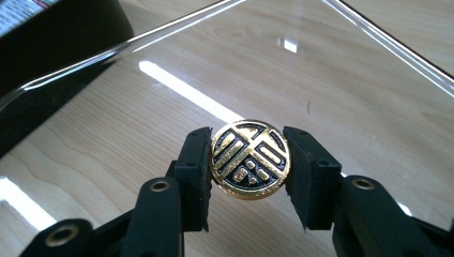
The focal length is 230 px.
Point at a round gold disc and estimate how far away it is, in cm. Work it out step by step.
Pixel: (250, 162)
Edges: (249, 120), (249, 199)
Apparent span = 199 − 120 = 79 px
True span ≈ 3.2 cm
Distance from the camera = focal length × true span ÷ apparent span = 230 × 3.2 ÷ 79 = 9.3 cm
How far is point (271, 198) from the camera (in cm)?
13.8
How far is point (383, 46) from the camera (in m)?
0.191
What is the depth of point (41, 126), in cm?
18.3
